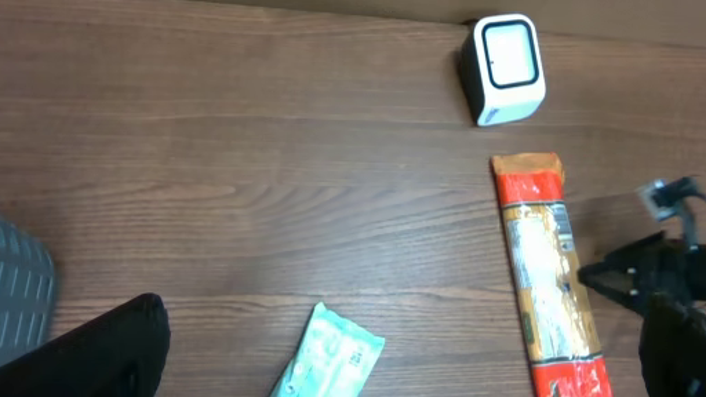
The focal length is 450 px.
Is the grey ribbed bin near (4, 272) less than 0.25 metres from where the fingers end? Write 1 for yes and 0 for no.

0

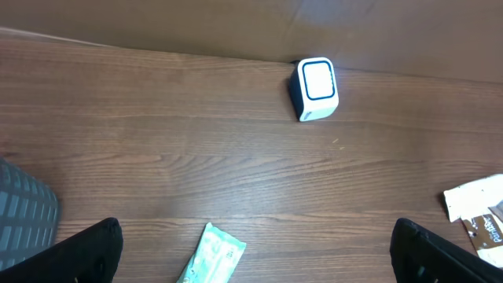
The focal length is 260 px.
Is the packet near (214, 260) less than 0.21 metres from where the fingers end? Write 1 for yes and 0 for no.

0

